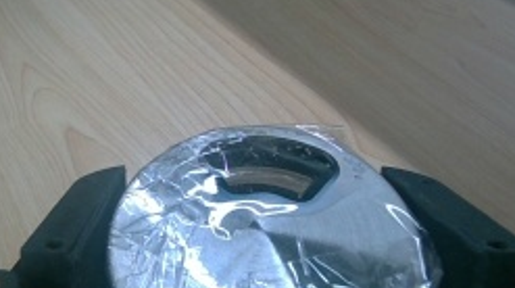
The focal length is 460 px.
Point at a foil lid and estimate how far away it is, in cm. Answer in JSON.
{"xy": [276, 272], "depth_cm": 7.6}
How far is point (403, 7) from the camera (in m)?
0.383
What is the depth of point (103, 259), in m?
0.081
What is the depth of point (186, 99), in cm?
31.4
